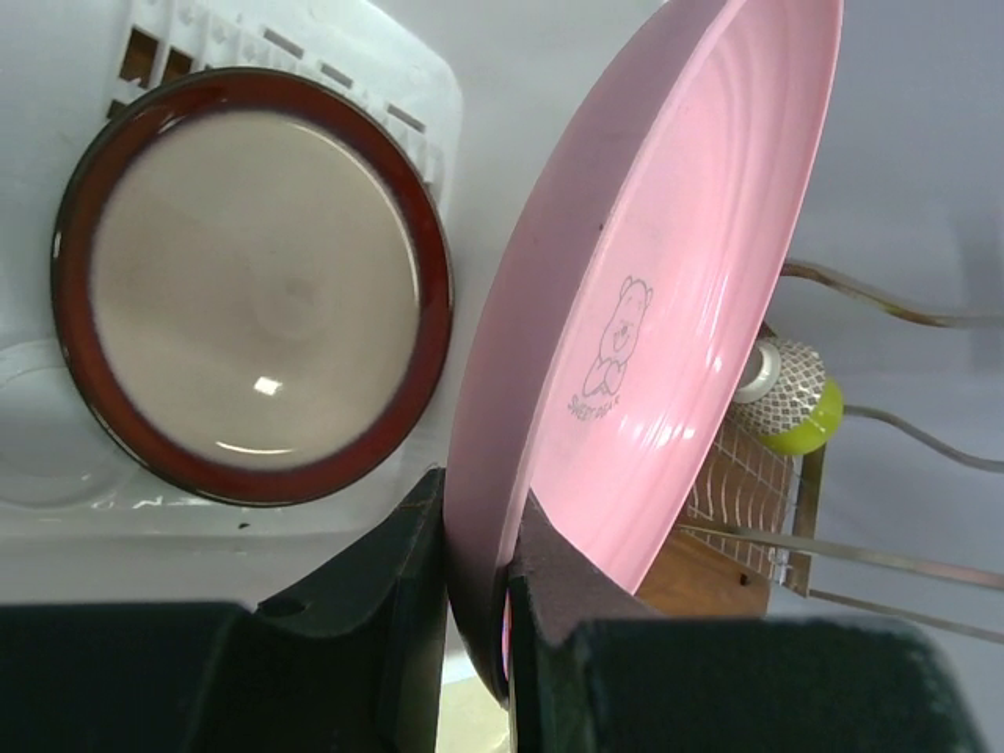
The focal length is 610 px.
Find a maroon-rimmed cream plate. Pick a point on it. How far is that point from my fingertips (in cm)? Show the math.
Where the fingertips would meet: at (478, 482), depth ~ 14.8 cm
Maroon-rimmed cream plate: at (253, 294), depth ~ 28.5 cm
Ahead = object depth - fingertip depth = 28.5 - 14.8 = 13.7 cm
Right of the fingertips ~ -11.3 cm
Down from the fingertips ~ -6.5 cm
Straight-line distance = sqrt(ahead**2 + right**2 + down**2) = sqrt(13.7**2 + (-11.3)**2 + (-6.5)**2) = 18.9 cm
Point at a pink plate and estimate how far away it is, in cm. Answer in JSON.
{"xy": [632, 289], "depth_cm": 17.7}
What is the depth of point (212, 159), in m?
0.26
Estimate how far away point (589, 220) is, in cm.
8.3
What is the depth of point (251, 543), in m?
0.31
